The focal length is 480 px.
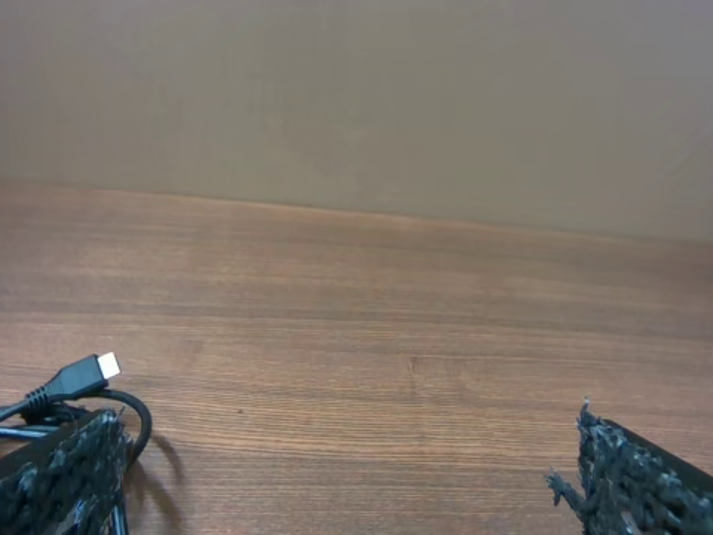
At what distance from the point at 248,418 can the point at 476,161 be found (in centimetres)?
43.3

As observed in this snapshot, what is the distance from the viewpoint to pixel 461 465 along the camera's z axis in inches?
11.81

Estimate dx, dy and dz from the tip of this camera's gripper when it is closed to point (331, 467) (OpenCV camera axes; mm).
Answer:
(-15, 86, 194)

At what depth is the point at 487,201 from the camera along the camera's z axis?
63.3cm

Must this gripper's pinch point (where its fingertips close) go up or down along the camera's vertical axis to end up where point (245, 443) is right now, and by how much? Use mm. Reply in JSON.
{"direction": "down", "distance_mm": 75}

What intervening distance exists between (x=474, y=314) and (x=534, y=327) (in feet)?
0.179

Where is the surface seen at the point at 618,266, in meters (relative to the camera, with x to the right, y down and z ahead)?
(0.315, -0.001, 0.573)

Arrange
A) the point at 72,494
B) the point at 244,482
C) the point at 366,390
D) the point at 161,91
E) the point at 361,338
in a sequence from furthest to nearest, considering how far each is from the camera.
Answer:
the point at 161,91, the point at 361,338, the point at 366,390, the point at 244,482, the point at 72,494

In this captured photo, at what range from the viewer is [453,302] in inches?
18.23

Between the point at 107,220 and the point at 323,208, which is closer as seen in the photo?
the point at 107,220

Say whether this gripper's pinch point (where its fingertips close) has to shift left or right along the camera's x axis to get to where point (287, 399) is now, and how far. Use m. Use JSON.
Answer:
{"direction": "left", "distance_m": 0.048}

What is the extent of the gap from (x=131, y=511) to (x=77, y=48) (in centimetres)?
49.9

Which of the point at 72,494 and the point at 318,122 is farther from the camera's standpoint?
the point at 318,122

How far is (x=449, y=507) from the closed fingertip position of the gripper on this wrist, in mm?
213

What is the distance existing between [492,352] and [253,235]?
0.288m

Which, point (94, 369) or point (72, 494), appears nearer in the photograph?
point (72, 494)

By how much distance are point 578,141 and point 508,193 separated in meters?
0.103

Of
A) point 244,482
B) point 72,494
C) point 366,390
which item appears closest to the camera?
point 72,494

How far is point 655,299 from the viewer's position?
1.687 feet

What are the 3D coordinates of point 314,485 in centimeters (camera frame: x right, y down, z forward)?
(-2.5, 12.6, 27.7)

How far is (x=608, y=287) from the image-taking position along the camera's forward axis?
20.70 inches

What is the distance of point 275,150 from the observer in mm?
593

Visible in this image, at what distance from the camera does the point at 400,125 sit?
22.88 inches

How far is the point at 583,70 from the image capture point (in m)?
0.553

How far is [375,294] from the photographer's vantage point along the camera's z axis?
0.459 m

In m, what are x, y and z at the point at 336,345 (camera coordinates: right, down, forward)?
(-0.016, 0.063, 0.388)

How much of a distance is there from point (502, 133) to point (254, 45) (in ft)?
1.009
